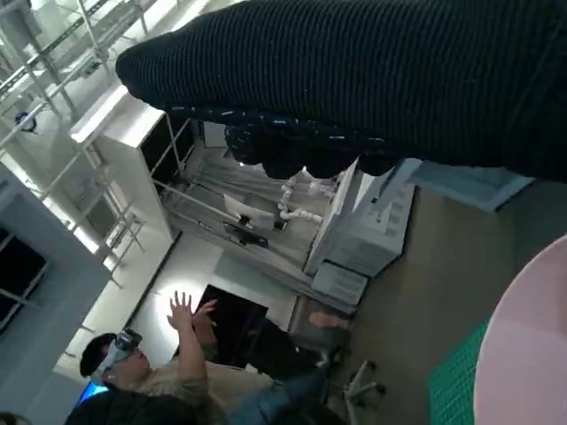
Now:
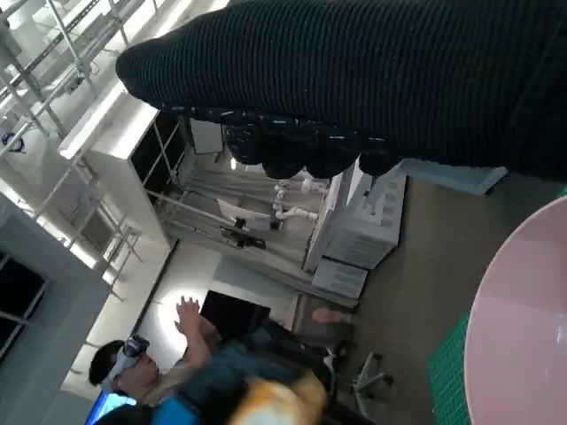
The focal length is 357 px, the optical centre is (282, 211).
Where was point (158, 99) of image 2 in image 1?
on the gripper
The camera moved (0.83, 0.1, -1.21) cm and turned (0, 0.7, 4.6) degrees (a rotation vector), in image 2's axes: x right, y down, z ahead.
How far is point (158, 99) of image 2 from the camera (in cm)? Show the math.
Match in image 1: it moves with the camera, so can't triangulate
Depth by eye ≈ 10.5 cm
